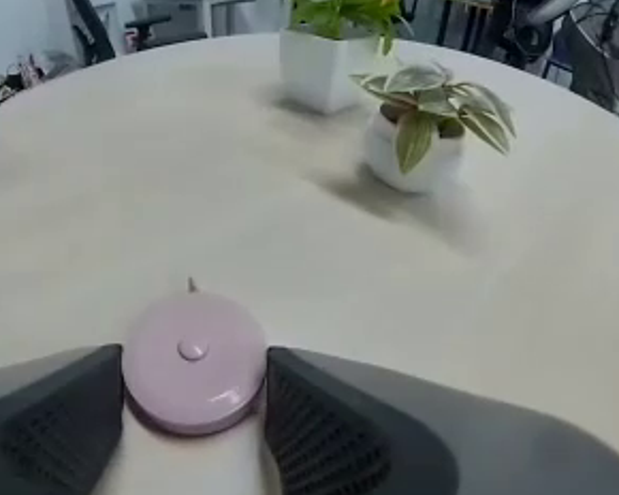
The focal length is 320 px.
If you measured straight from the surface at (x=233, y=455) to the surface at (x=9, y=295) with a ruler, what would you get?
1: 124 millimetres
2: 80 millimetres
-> 1
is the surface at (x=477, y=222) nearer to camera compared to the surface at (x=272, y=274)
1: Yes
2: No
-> 2
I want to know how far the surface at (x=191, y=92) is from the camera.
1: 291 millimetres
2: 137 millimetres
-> 1
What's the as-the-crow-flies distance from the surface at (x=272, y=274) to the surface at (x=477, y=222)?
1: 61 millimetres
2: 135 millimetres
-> 2
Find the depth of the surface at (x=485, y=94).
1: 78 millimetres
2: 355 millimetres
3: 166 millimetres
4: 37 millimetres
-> 3
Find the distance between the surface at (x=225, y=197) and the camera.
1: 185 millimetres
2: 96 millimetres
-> 1
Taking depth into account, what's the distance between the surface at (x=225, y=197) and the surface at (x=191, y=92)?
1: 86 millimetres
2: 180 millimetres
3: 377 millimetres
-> 2
